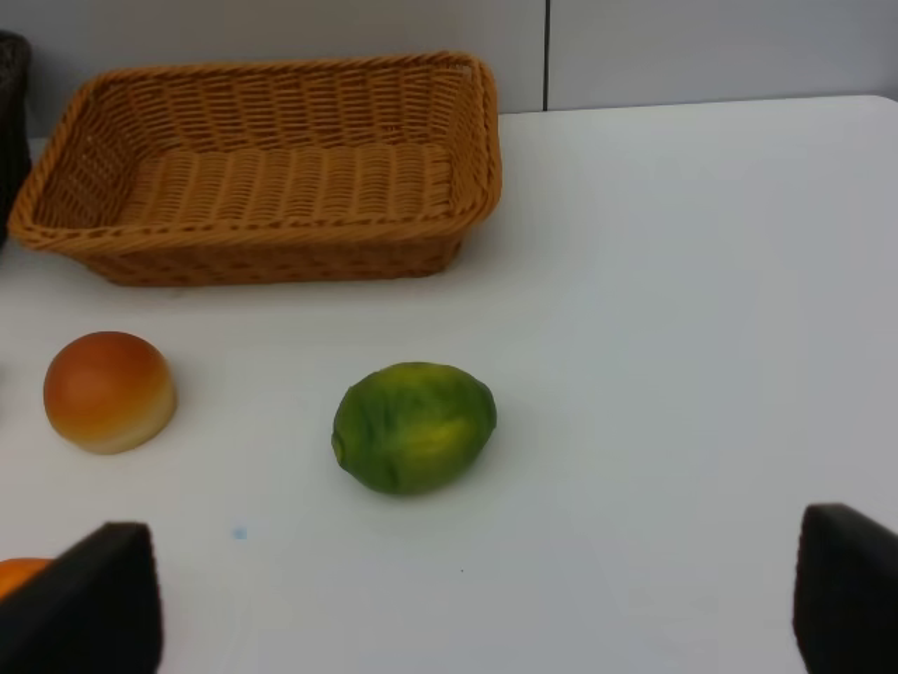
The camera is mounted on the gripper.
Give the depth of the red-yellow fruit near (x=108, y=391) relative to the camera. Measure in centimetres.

43.8 centimetres

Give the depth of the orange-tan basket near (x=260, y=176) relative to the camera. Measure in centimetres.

62.5 centimetres

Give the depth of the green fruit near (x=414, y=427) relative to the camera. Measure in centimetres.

39.8 centimetres

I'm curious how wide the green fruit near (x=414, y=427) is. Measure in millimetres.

79 millimetres

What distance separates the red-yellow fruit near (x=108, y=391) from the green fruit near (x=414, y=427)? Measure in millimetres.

164 millimetres

